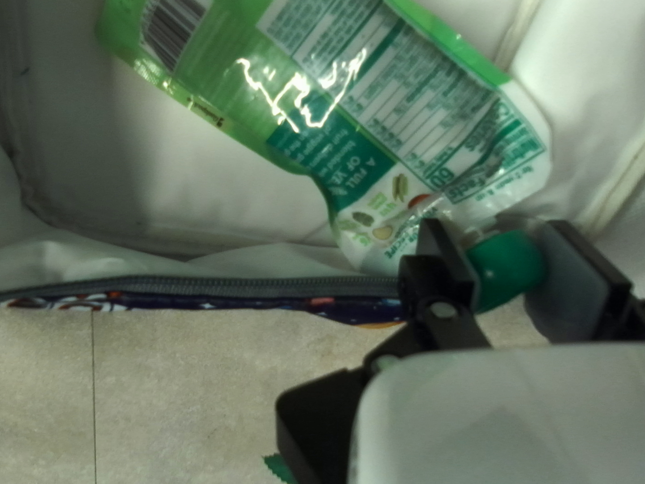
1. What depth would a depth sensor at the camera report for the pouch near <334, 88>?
The depth is 0.153 m.
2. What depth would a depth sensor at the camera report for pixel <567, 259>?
The depth is 0.140 m.
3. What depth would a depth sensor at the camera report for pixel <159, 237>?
The depth is 0.208 m.
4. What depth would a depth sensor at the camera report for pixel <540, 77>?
The depth is 0.142 m.
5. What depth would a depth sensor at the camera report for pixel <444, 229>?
The depth is 0.150 m.
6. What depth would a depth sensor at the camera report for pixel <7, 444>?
The depth is 0.279 m.
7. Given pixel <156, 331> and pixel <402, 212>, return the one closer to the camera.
It looks like pixel <402, 212> is nearer.
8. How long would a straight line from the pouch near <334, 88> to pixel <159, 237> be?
I get 0.105 m.
